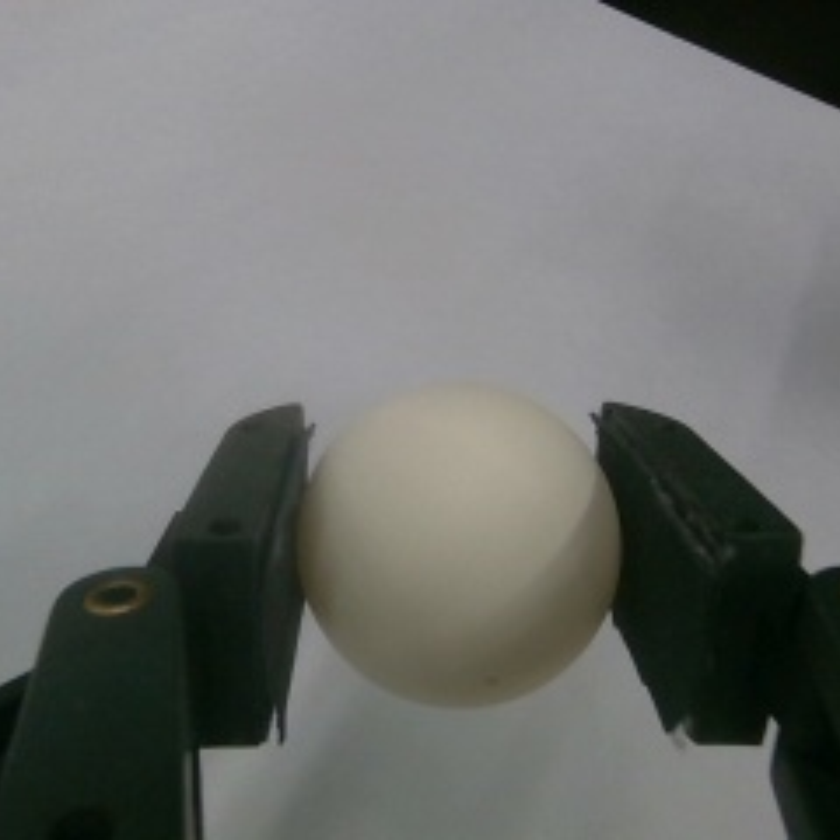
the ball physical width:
3.3 centimetres
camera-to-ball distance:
7.0 centimetres
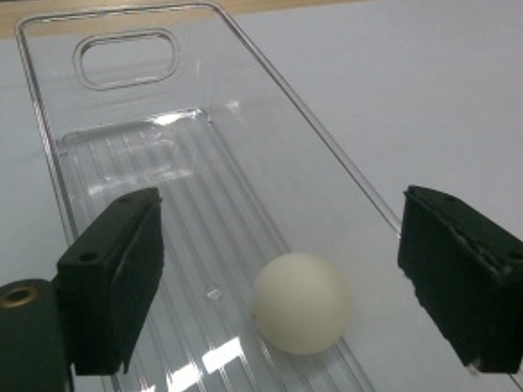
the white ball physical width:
4.0 centimetres
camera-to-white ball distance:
14.9 centimetres
